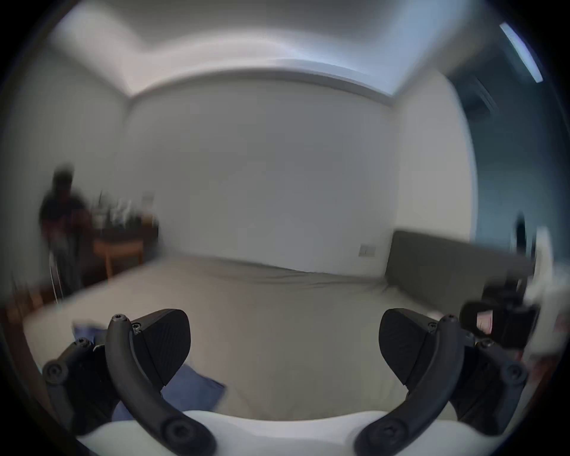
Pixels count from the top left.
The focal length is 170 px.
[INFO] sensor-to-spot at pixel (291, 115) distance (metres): 1.28
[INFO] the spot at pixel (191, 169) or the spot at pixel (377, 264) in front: spot at pixel (191, 169)
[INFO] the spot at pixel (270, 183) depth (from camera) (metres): 1.34
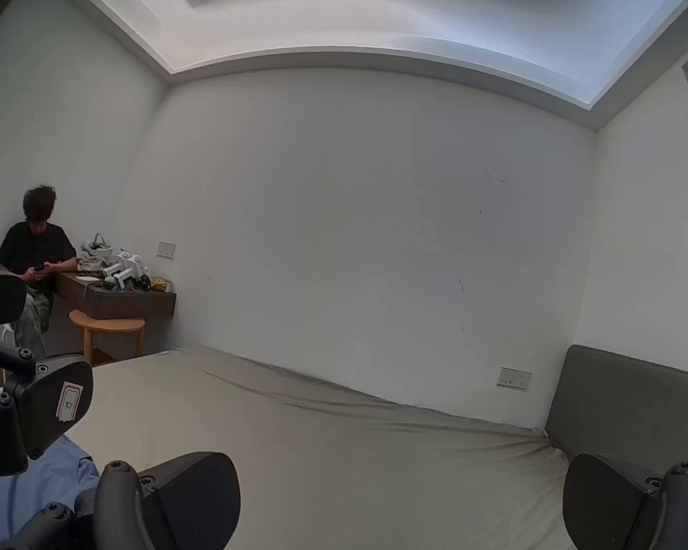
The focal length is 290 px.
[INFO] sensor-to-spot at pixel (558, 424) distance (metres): 0.97
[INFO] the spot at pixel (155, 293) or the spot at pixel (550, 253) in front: spot at pixel (550, 253)
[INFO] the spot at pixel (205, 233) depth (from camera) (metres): 1.66
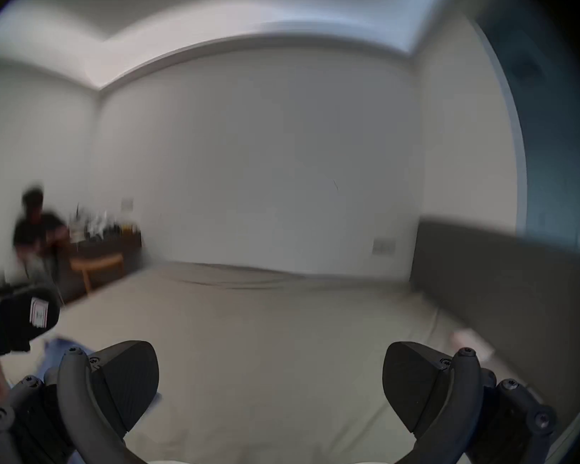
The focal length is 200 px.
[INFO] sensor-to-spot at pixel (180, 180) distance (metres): 1.38
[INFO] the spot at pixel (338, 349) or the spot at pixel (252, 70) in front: spot at pixel (338, 349)
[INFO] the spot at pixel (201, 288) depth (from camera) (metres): 1.06
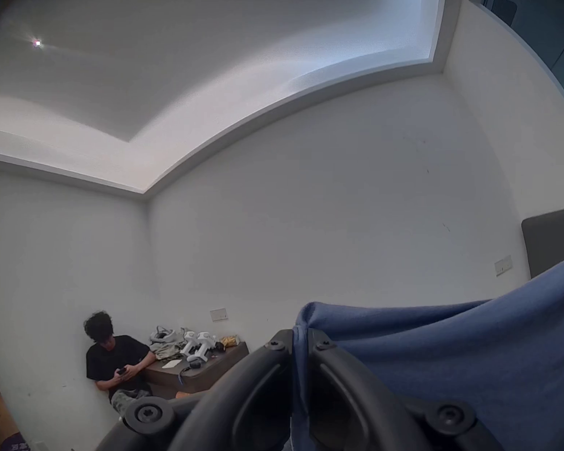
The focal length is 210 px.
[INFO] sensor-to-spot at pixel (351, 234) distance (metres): 1.26
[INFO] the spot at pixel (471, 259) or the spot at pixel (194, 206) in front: spot at pixel (471, 259)
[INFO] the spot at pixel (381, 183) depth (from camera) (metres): 1.23
